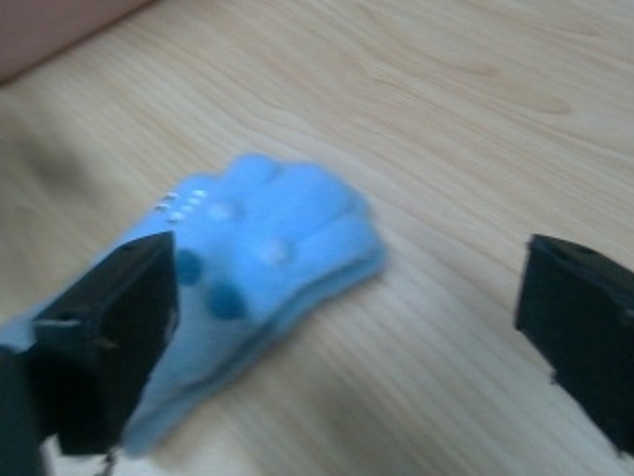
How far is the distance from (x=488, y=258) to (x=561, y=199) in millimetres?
46

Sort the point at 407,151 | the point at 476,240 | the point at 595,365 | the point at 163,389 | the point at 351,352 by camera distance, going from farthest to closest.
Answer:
the point at 407,151 > the point at 476,240 > the point at 351,352 > the point at 163,389 > the point at 595,365

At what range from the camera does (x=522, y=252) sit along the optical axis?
17.8cm

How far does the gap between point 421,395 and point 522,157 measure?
4.77 inches

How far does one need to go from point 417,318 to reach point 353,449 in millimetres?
52

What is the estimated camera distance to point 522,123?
0.699 feet

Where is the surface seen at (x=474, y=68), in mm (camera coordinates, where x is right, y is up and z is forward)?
(85, 92, 235)

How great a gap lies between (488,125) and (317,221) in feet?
0.356

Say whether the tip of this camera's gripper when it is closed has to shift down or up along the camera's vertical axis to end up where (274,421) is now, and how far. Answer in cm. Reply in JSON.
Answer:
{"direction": "down", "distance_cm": 5.8}

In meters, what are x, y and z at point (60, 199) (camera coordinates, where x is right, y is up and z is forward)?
(-0.125, 0.019, 0.205)

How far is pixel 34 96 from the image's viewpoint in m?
0.244

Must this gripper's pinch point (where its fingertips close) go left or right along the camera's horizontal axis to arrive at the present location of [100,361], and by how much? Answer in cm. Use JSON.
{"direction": "left", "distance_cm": 3.7}

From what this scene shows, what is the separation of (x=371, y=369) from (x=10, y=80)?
0.878 ft

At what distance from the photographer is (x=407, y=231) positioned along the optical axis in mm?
186

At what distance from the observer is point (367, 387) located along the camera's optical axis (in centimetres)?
15.4

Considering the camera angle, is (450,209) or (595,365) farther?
(450,209)

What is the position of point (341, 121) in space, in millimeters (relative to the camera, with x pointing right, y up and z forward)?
(13, 59, 220)

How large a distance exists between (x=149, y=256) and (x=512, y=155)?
178 millimetres

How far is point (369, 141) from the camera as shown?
213mm

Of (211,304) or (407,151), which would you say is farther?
(407,151)

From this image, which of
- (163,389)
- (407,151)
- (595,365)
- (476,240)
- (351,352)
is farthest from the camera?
(407,151)

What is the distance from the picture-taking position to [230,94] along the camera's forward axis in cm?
23.6

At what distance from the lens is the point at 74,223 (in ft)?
0.646

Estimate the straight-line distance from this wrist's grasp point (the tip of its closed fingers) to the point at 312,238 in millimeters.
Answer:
50

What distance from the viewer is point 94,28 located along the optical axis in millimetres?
266

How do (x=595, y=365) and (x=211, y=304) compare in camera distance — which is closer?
(x=595, y=365)

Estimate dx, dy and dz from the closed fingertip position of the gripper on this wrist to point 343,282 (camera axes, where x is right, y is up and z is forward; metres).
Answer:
(0.005, -0.011, 0.053)
